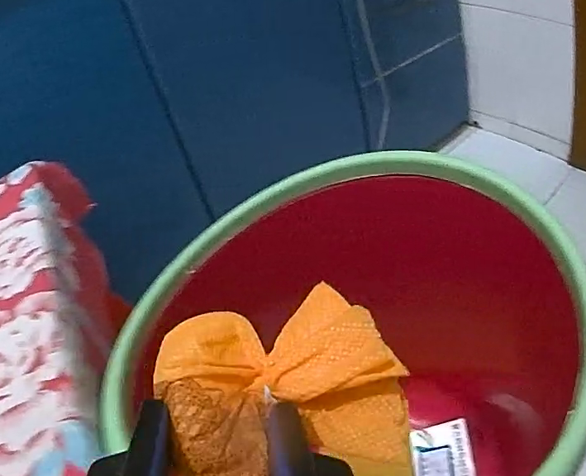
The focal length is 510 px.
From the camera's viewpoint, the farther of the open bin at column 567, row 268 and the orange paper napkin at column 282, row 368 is the open bin.
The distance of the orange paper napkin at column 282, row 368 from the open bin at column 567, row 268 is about 16.4 cm.
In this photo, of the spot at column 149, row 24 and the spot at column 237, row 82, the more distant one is the spot at column 237, row 82.
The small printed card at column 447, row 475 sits 36.6 cm from the camera.
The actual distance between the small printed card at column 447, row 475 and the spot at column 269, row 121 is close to 64.6 cm.
